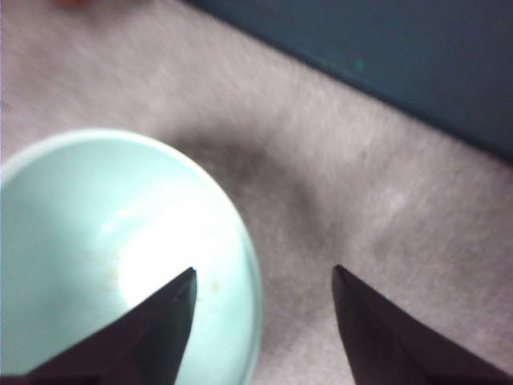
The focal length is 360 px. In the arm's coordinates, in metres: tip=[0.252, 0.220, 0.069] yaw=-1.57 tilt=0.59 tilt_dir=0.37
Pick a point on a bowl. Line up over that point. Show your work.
Bowl: pixel (109, 212)
Spot straight below the gripper: (287, 272)
Error right in the image: about -0.084 m
Error up in the image: about 0.028 m
Image right, in the arm's axes = (cos(yaw), sin(yaw)) = (cos(-1.57), sin(-1.57)) = (0.001, -1.000)
Image up, in the arm's axes = (-sin(yaw), cos(yaw)) = (1.000, 0.001)
Move = error right * image right + error up * image up = -0.084 * (0.001, -1.000) + 0.028 * (1.000, 0.001) = (0.028, 0.084) m
New position = tip + move = (0.252, 0.220) + (0.028, 0.084) = (0.280, 0.304) m
Length of the move = sqrt(0.028^2 + 0.084^2) = 0.089 m
Lined up before moving (within 0.02 m)? 0.089 >= 0.02, so no
